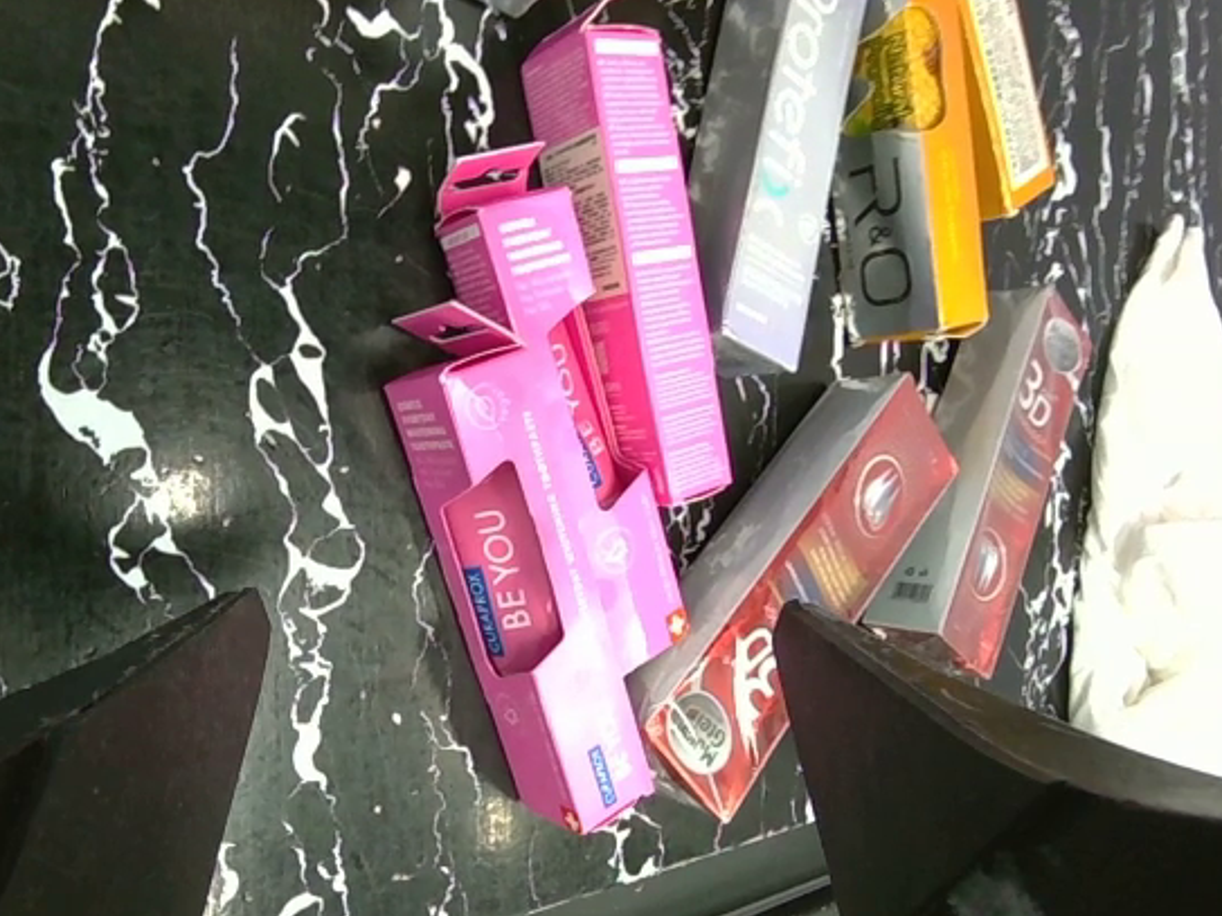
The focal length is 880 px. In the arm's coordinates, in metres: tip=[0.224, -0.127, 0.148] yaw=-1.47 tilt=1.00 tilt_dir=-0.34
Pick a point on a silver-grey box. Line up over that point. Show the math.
Silver-grey box: at (761, 176)
Going straight down, the gripper lands at: (269, 566)
Error right in the picture ≈ 0.166 m
Error up in the picture ≈ 0.142 m
Picture right, in the arm's axes = (cos(yaw), sin(yaw)) = (cos(-1.47), sin(-1.47)) = (0.101, -0.995)
Picture up, in the arm's axes = (-sin(yaw), cos(yaw)) = (0.995, 0.101)
Move = error right · picture right + error up · picture up = 0.166 · (0.101, -0.995) + 0.142 · (0.995, 0.101) = (0.158, -0.151) m
New position = tip + move = (0.224, -0.127) + (0.158, -0.151) = (0.382, -0.278) m
Distance to move = √(0.158² + (-0.151)²) = 0.219 m
Already lined up (within 0.02 m)? 0.219 ≥ 0.02, so no
